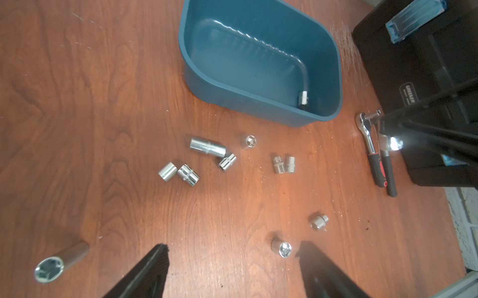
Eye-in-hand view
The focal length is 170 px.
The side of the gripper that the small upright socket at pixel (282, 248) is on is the right.
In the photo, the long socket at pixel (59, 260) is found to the left of the gripper.
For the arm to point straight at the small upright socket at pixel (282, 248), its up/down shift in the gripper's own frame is 13 cm down.
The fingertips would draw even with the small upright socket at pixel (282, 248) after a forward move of 9 cm.
